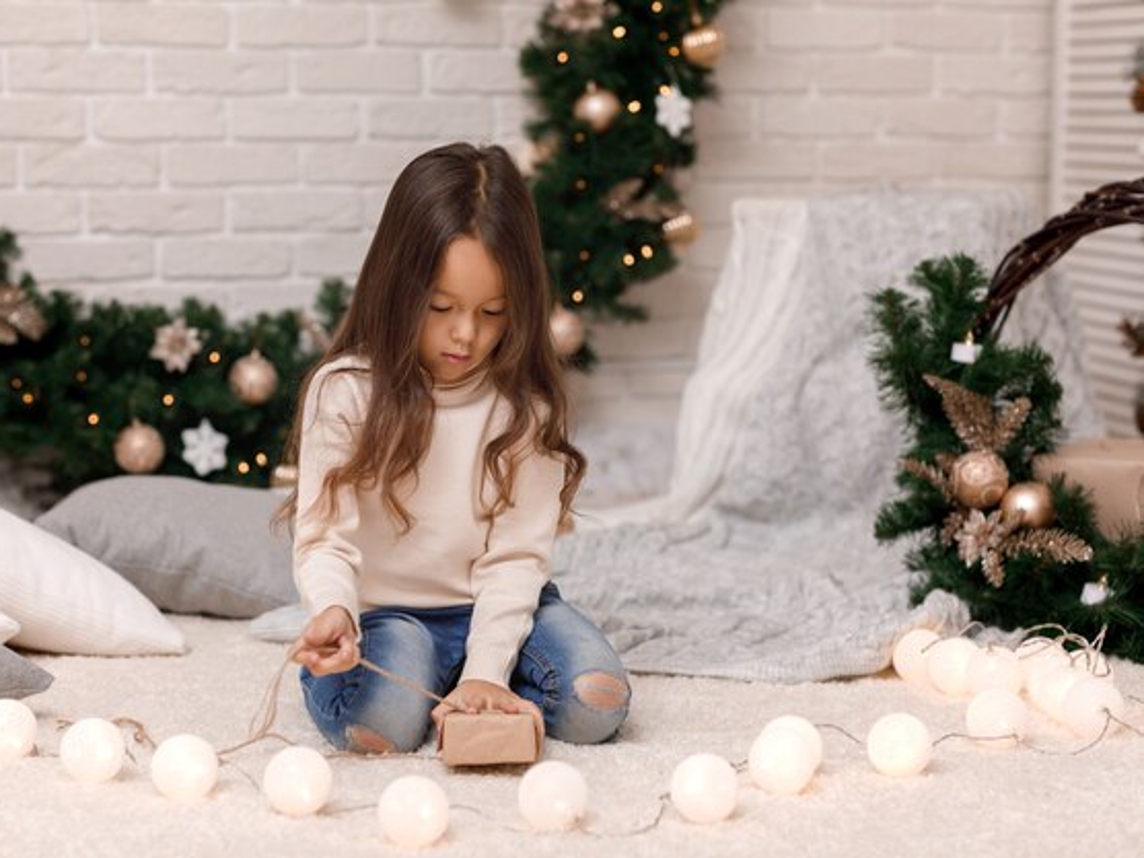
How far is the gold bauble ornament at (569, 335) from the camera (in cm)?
332.8
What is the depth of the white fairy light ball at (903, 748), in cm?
182.9
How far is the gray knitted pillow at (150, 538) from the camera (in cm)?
261.1
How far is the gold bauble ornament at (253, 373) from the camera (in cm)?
320.3
